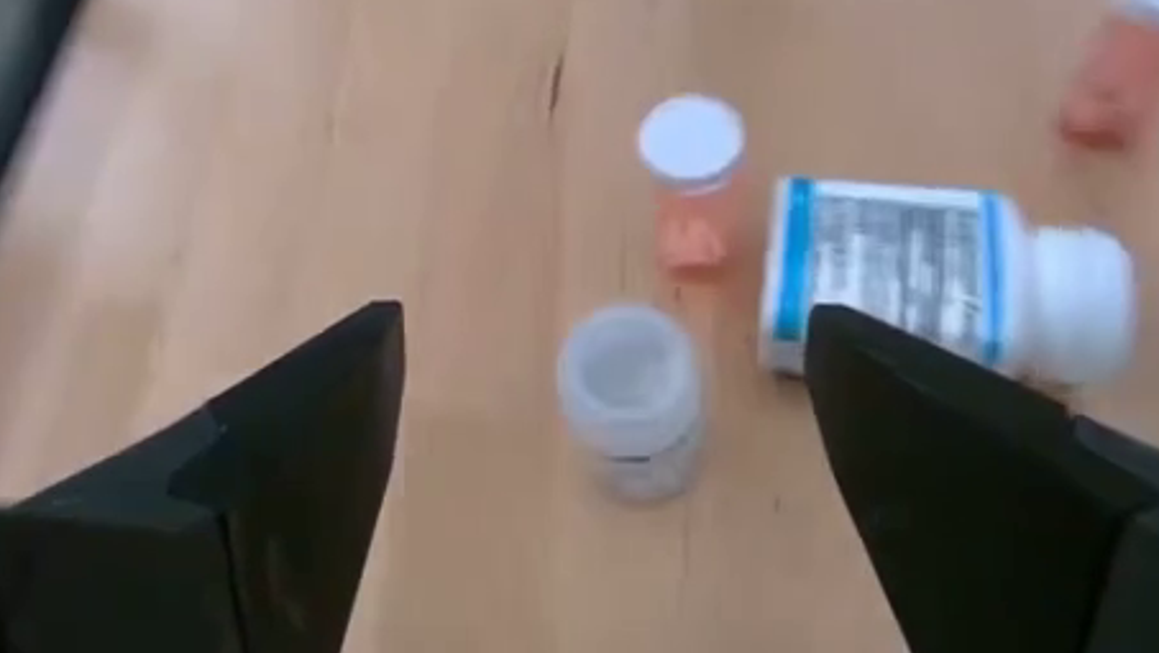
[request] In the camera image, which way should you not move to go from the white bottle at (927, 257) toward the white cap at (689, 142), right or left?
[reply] right
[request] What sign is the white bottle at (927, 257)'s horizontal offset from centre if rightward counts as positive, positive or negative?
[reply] positive
